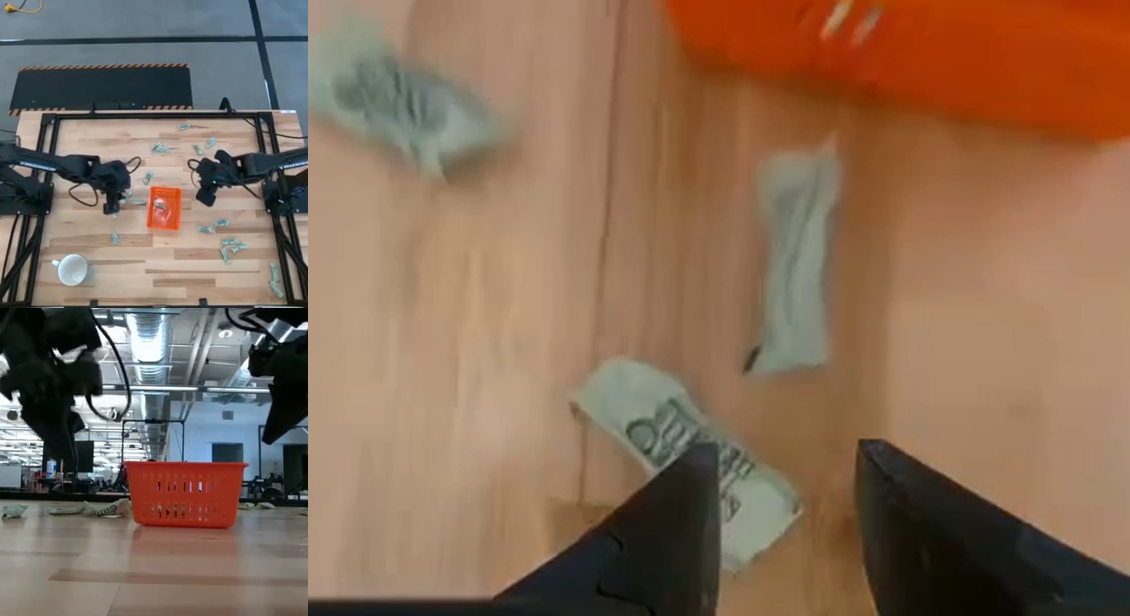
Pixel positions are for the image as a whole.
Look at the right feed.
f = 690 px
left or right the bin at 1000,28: right
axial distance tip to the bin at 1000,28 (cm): 5.0
